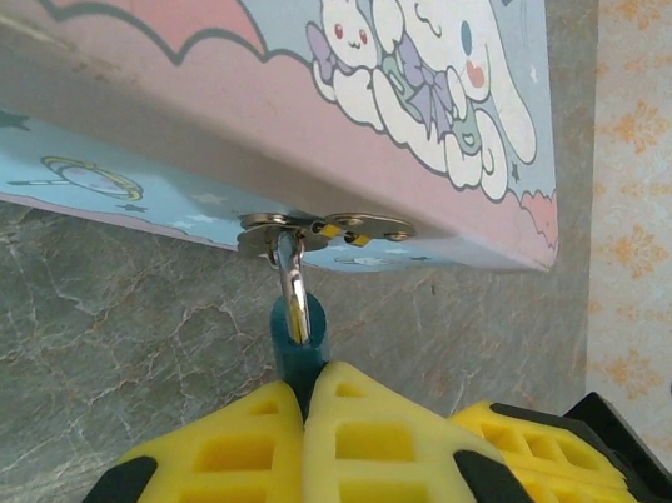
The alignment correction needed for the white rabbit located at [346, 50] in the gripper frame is 1 centimetre to the right and 6 centimetres up.
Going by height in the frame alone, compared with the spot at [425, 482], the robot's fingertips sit higher.
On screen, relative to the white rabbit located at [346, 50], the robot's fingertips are lower.
